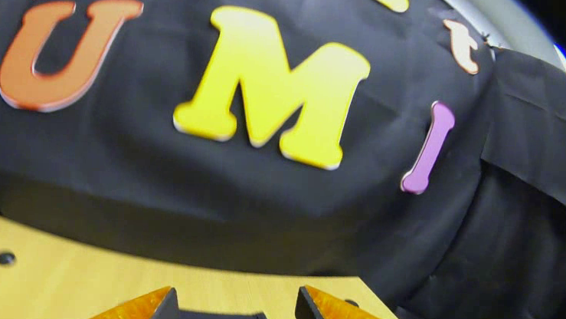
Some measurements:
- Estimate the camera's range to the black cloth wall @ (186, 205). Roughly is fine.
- 17 in.
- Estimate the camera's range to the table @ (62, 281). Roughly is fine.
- 10 in.
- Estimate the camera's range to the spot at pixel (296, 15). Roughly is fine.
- 17 in.
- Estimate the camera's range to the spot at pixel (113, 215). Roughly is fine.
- 15 in.
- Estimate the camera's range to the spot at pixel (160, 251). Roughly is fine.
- 18 in.
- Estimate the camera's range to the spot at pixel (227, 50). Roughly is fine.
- 16 in.
